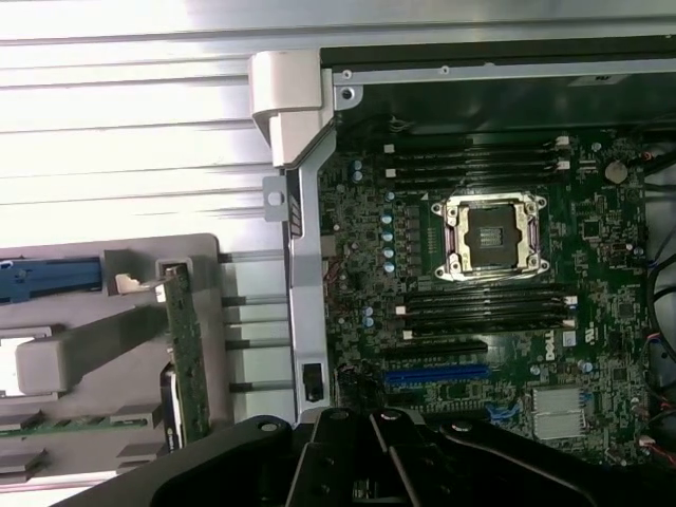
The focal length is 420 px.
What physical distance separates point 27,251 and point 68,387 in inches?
7.86

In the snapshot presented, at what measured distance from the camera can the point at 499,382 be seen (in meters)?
0.368

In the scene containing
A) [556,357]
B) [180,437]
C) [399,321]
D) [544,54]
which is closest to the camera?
[544,54]

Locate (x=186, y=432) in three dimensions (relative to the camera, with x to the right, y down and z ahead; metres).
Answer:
(-0.109, 0.126, 0.298)

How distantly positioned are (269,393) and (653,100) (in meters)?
0.380

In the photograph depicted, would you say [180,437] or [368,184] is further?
[368,184]

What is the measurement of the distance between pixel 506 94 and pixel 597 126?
168mm

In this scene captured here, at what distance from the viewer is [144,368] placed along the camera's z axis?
1.221 feet

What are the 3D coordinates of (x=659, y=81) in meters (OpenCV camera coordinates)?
(0.191, -0.105, 0.244)

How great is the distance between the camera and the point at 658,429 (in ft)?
1.222

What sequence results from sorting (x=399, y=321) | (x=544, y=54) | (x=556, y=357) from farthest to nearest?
(x=556, y=357), (x=399, y=321), (x=544, y=54)

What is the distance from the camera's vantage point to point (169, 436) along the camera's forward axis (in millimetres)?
299

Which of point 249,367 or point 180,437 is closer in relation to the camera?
point 180,437

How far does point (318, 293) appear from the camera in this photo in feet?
0.685

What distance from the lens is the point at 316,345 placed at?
0.691 ft

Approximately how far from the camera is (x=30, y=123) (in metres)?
0.368

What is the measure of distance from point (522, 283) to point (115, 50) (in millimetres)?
415

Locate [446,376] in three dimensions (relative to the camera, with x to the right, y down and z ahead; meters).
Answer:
(0.096, 0.103, 0.363)

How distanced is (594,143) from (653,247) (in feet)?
0.356

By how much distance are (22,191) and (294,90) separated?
12.23 inches

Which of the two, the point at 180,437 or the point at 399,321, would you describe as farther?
the point at 399,321

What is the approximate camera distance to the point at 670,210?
0.376 meters

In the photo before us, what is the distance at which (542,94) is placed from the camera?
251mm
